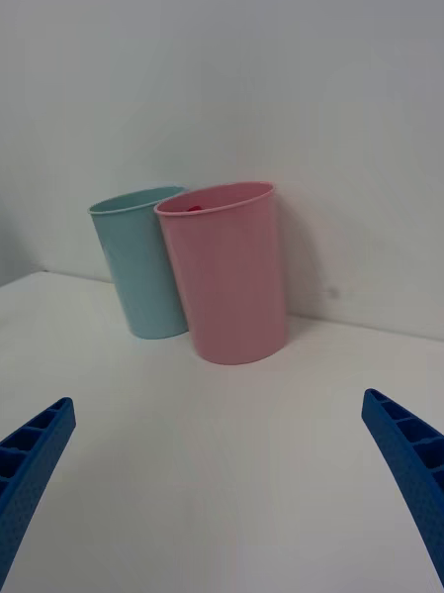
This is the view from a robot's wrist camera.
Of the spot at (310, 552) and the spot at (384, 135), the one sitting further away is the spot at (384, 135).
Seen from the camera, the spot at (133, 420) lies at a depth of 0.473 meters.
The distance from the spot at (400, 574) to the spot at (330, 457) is 0.110 meters.
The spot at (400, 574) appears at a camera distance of 0.279 meters.
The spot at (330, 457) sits 0.376 meters from the camera.
